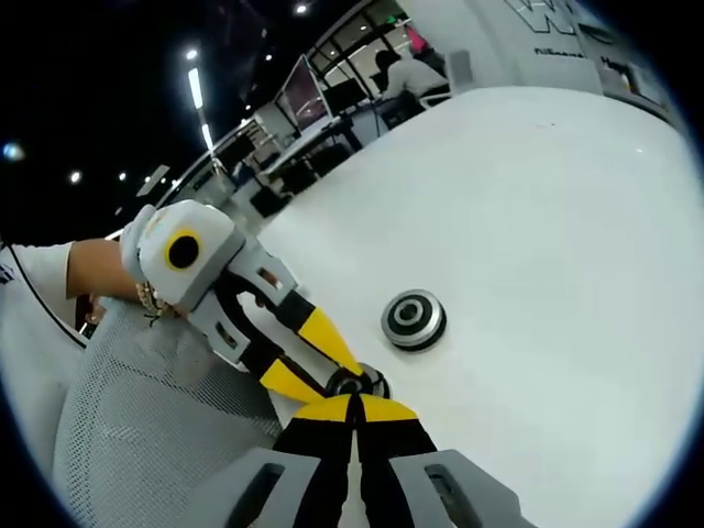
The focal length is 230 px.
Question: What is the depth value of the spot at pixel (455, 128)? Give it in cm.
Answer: 39.3cm

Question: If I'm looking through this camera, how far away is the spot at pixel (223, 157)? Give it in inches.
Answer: 99.8in

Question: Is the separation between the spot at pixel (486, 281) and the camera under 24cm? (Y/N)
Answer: Y

